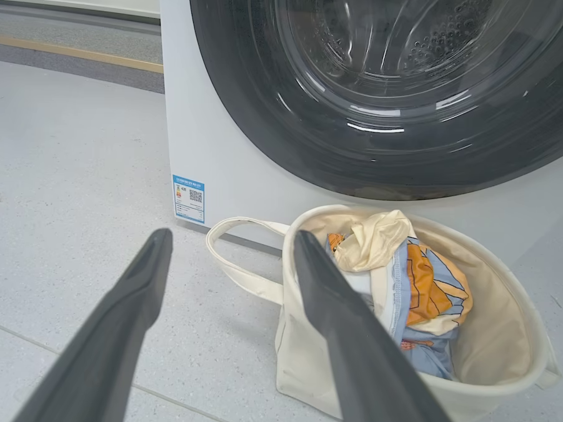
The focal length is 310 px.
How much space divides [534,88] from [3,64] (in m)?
1.98

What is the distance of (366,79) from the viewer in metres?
0.45

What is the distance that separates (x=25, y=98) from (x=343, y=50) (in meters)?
1.30

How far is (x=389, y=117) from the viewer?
47.0 cm

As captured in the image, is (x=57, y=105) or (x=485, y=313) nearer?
(x=485, y=313)

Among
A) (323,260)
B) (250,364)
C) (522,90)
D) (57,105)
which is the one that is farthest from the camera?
(57,105)

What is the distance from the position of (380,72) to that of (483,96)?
13.2cm

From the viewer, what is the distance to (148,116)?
3.738ft

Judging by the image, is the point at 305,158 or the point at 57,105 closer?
the point at 305,158

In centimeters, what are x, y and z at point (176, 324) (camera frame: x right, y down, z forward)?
(-19.2, 21.1, 53.5)

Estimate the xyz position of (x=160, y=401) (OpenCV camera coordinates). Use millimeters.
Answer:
(-185, 296, 437)

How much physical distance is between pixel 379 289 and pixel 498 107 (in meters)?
0.27

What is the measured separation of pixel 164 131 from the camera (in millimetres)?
1068

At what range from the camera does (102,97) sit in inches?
47.76

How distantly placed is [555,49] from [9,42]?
1.91 m

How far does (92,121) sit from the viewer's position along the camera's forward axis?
1047mm

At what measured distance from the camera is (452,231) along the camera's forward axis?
1.673 feet

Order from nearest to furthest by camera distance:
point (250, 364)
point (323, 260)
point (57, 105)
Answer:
point (323, 260), point (250, 364), point (57, 105)

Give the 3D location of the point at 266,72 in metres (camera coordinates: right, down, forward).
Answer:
(-0.021, -0.192, 0.433)

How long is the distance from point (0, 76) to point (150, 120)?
0.82m

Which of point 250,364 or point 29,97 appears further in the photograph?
point 29,97

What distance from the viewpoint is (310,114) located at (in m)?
0.45

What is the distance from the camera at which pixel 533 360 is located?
355 mm
